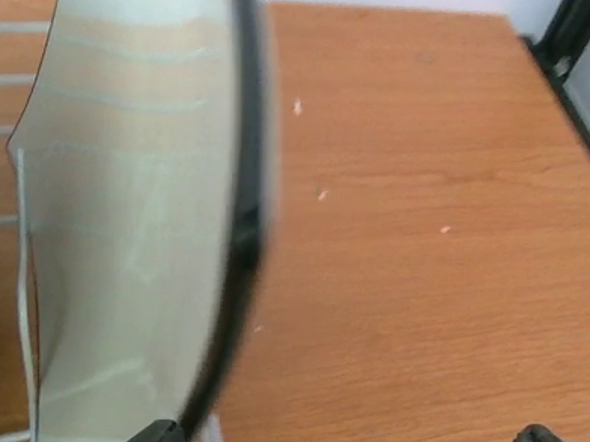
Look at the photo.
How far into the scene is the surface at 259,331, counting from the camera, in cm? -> It's about 29.7 cm away.
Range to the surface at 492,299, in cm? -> It's 32.6 cm away.
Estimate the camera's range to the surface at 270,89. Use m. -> That's 0.414 m.
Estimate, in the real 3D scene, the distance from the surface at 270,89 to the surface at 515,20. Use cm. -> It comes to 26.6 cm.
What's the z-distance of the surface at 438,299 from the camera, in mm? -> Depth: 322 mm.
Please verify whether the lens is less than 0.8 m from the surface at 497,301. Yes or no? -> yes
